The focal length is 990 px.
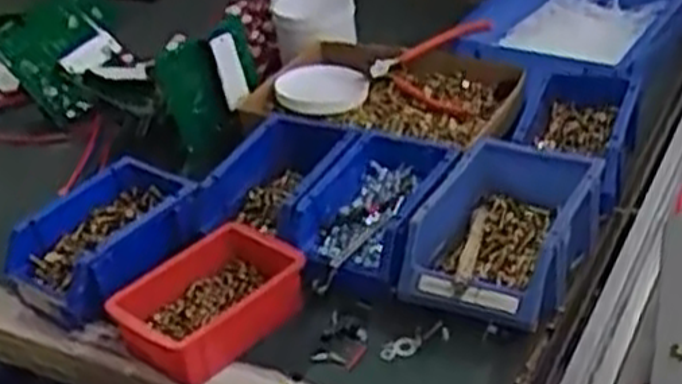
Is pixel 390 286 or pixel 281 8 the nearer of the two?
pixel 390 286

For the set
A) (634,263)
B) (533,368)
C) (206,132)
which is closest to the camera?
(533,368)

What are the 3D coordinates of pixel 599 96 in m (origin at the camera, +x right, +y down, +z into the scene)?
(0.262, -0.097, 1.002)

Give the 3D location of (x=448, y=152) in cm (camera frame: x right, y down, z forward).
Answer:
(10.0, -3.6, 92.2)

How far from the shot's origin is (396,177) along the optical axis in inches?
37.21

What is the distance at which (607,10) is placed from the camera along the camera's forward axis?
122.2cm

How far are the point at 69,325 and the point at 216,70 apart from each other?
332mm

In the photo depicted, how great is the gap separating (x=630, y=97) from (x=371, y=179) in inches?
10.23

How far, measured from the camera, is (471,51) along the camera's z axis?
1085mm

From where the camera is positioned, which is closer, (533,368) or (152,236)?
(533,368)

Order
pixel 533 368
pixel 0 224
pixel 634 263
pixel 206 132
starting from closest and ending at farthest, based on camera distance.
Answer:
1. pixel 533 368
2. pixel 634 263
3. pixel 206 132
4. pixel 0 224

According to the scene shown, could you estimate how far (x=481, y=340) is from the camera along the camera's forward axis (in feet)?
2.632

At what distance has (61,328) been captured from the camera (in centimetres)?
86.5

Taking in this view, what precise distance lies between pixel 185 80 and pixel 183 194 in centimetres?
19.0

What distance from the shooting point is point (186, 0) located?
1493 mm

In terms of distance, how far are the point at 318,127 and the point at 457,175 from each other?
0.167 metres

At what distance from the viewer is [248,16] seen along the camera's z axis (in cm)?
131.6

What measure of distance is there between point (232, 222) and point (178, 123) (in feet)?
0.720

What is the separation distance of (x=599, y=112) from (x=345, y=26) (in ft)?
1.040

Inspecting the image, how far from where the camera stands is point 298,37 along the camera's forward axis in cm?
117.2

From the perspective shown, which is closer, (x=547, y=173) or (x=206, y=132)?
(x=547, y=173)

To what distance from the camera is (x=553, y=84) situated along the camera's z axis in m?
1.044

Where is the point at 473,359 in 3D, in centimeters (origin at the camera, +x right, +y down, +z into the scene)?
(10.8, 13.6, 80.1)
